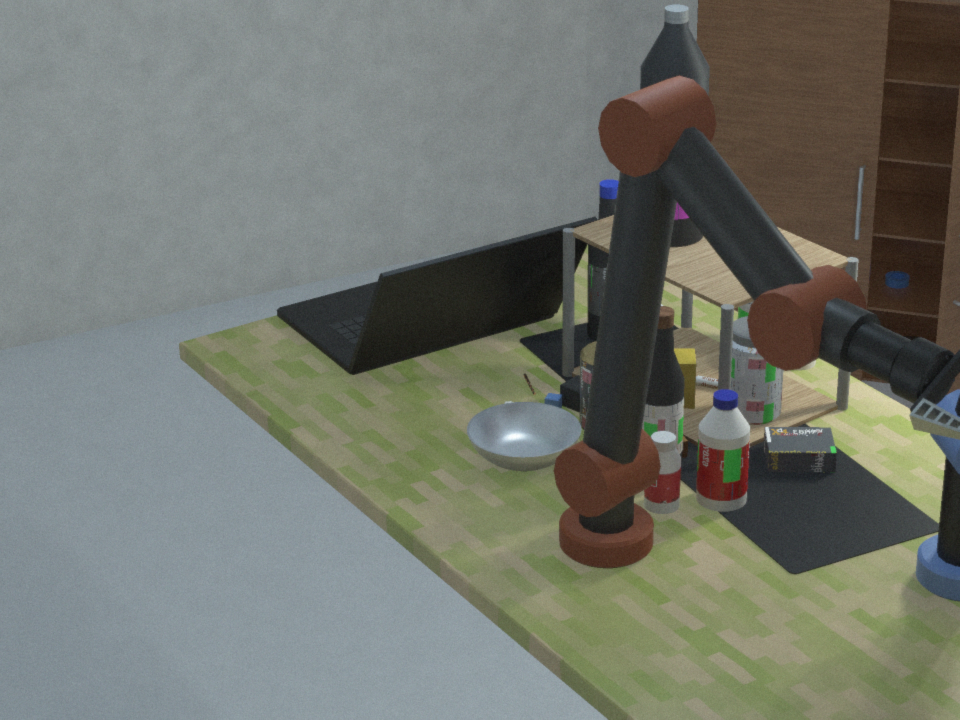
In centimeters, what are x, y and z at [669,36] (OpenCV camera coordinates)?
(23.9, -40.9, 274.3)

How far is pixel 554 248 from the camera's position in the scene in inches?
118.20

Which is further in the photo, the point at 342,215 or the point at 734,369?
the point at 342,215

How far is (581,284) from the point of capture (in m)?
3.263

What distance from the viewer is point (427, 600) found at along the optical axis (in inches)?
165.04

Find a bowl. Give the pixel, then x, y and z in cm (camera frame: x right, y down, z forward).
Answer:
(523, 434), at (5.7, 9.7, 283.4)

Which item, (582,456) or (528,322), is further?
(528,322)

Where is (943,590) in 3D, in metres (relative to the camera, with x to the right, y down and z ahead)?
(0.530, 0.264, 2.486)

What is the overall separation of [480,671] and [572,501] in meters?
1.489

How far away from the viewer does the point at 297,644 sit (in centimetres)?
406.6

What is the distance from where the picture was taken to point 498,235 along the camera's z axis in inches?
224.13

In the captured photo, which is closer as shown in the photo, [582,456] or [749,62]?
[582,456]

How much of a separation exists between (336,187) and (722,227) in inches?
126.83

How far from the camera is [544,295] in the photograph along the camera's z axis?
10.164 feet

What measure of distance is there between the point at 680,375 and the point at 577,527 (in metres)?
0.242

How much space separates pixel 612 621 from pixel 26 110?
114.23 inches

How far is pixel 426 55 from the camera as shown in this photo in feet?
17.641

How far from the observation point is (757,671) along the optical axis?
2371 mm
